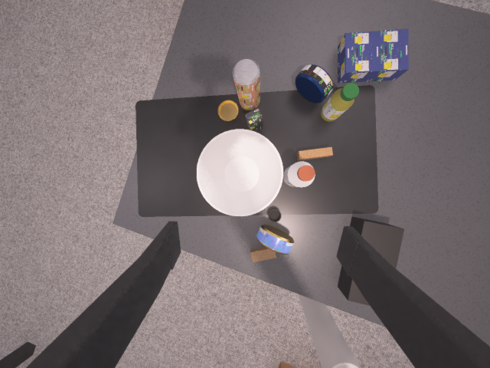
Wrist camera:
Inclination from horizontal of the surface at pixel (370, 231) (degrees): 0
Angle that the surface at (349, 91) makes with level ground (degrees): 0
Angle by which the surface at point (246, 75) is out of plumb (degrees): 90
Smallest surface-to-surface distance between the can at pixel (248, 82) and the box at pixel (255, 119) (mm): 28
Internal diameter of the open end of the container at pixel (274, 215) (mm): 29
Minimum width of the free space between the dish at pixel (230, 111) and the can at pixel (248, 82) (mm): 8
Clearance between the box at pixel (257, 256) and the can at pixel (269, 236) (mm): 9
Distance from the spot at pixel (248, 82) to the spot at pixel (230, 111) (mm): 142
